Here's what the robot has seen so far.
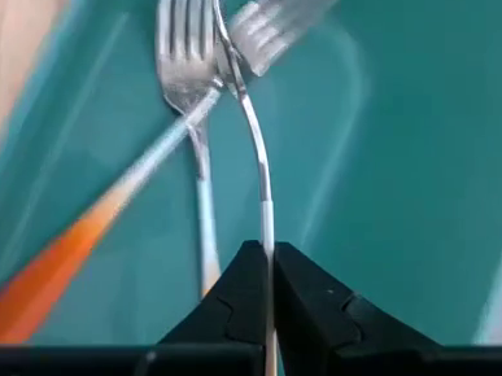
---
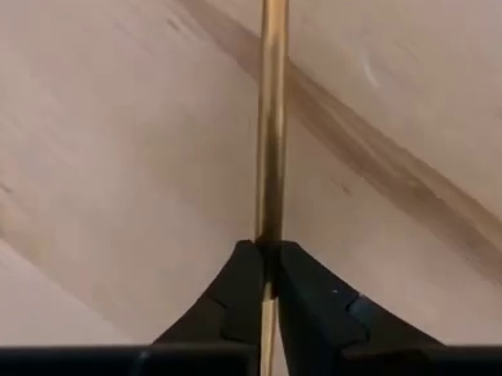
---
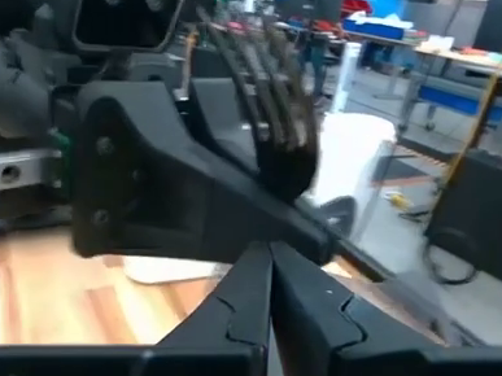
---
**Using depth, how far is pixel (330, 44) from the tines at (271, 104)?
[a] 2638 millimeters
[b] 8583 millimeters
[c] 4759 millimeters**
[c] 4759 millimeters

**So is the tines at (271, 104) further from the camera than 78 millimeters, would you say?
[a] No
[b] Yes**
[b] Yes

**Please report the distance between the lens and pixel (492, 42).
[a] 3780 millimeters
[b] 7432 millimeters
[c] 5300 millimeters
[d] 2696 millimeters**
[d] 2696 millimeters

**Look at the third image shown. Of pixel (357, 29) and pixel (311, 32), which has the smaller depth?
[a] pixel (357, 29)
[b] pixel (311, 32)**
[b] pixel (311, 32)

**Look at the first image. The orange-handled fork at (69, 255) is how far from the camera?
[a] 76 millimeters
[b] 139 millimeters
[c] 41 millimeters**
[b] 139 millimeters

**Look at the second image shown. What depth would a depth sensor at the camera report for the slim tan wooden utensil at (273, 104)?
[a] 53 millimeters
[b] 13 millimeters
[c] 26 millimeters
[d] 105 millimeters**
[d] 105 millimeters

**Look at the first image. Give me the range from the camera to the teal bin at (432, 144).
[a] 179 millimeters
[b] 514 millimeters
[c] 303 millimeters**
[a] 179 millimeters

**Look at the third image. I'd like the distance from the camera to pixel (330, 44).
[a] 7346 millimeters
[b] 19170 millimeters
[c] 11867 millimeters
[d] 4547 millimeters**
[d] 4547 millimeters

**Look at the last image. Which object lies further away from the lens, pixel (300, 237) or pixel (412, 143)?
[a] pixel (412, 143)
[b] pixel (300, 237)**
[a] pixel (412, 143)

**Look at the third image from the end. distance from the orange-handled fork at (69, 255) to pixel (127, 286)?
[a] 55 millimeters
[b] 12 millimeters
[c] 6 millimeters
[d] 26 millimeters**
[d] 26 millimeters

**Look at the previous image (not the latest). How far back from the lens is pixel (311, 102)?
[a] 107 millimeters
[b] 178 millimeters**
[a] 107 millimeters

